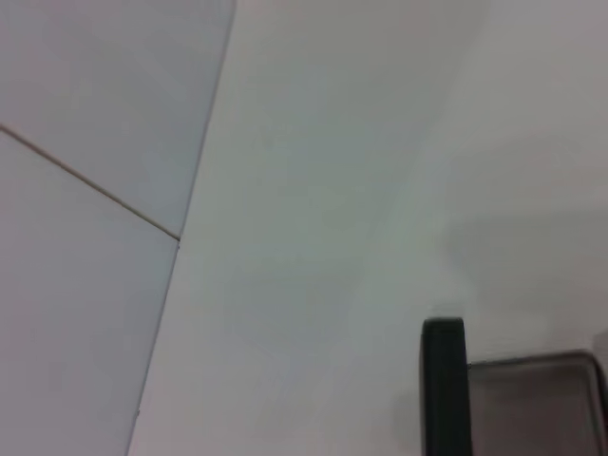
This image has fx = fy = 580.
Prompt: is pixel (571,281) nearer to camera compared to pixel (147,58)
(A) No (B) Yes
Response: (B) Yes

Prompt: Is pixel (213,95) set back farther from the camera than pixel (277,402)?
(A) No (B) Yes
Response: (B) Yes

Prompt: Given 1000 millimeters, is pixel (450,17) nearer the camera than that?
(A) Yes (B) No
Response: (A) Yes

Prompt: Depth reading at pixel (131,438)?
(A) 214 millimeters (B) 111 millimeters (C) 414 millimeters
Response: (C) 414 millimeters

